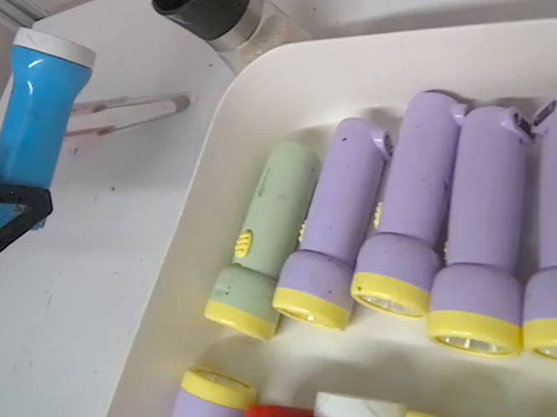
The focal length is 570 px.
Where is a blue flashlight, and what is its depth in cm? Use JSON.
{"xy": [55, 62], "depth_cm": 35.1}
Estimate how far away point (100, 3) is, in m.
0.73
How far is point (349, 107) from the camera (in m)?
0.41
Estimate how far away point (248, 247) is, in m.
0.36
